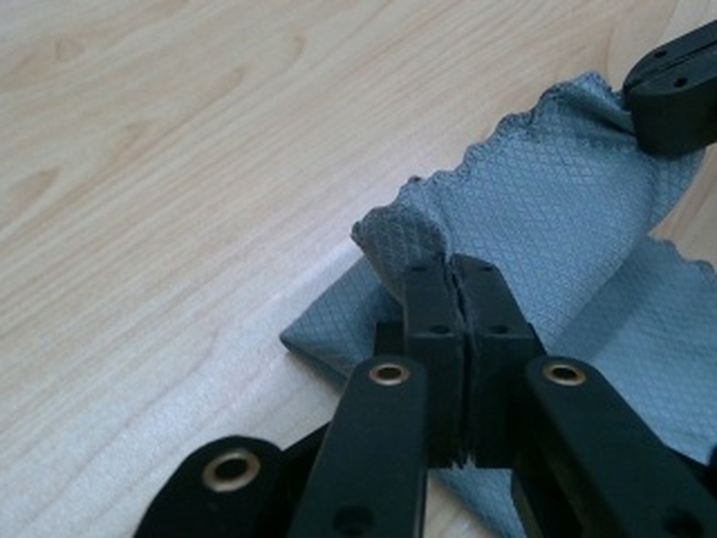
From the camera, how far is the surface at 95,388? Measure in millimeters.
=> Maybe 144 millimeters.
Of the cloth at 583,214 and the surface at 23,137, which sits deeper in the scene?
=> That would be the surface at 23,137.
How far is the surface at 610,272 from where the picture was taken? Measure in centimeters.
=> The camera is 11.1 centimeters from the surface at 610,272.
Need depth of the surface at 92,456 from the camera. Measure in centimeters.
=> Looks like 13.5 centimeters.
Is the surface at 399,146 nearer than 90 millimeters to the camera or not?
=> nope
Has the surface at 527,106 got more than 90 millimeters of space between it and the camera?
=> yep
